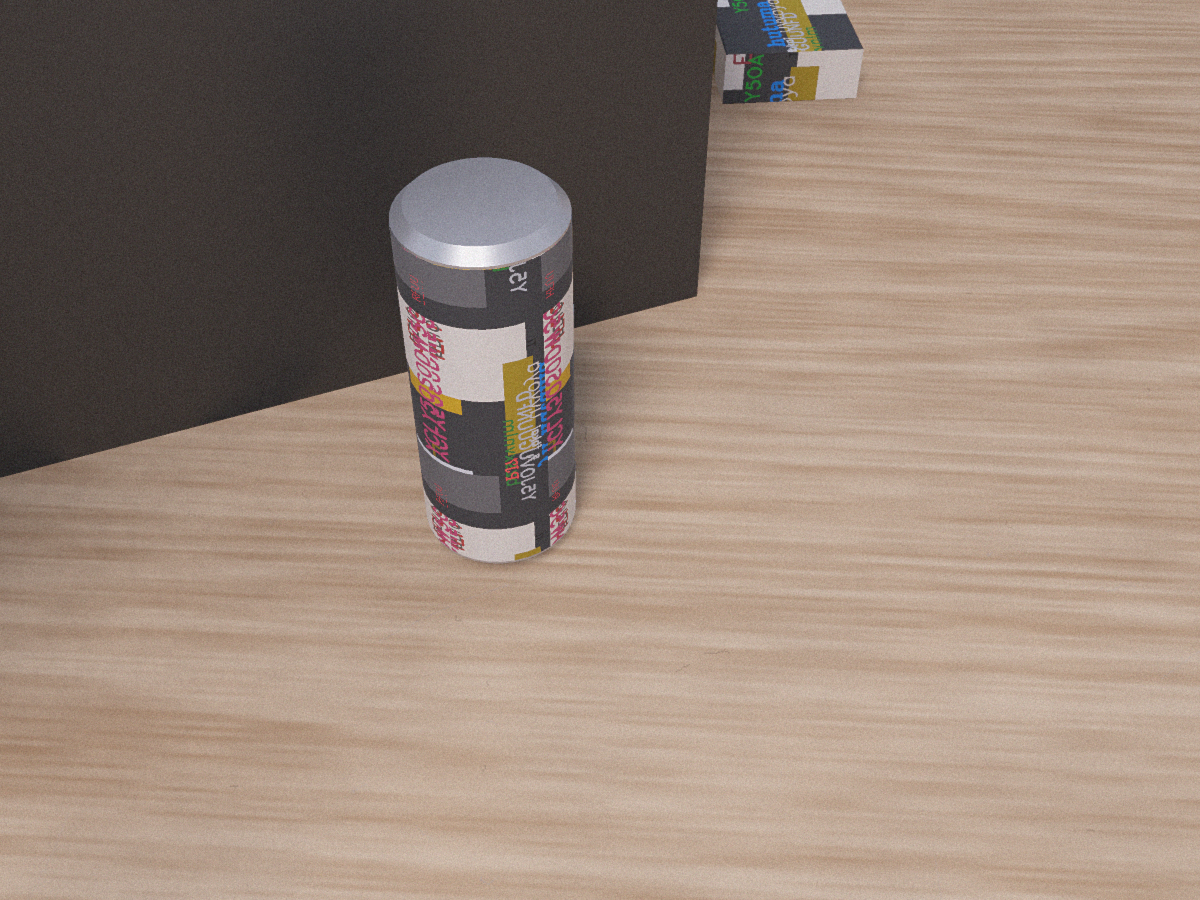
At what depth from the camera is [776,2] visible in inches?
27.47

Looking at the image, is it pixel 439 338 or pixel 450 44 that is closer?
pixel 439 338

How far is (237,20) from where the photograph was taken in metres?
0.411

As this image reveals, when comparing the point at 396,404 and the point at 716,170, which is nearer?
the point at 396,404

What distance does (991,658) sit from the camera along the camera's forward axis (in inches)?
17.07

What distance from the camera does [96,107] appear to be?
0.412 m

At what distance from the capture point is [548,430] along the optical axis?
0.422 meters

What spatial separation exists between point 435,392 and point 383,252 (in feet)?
0.340

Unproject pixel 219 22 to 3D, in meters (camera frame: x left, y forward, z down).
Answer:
(0.117, 0.409, -0.132)

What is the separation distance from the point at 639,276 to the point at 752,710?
203 mm

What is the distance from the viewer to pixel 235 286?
475mm

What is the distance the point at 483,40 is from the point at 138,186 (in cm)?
12.4

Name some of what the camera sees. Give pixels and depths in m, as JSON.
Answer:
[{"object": "box", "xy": [785, 51], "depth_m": 0.662}]

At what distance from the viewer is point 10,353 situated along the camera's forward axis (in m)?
0.457

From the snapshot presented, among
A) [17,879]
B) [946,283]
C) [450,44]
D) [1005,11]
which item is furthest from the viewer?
[1005,11]

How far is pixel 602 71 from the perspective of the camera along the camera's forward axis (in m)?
0.475

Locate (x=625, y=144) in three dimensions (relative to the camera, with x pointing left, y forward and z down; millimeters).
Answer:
(-10, 500, -115)

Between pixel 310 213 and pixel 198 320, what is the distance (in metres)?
0.057
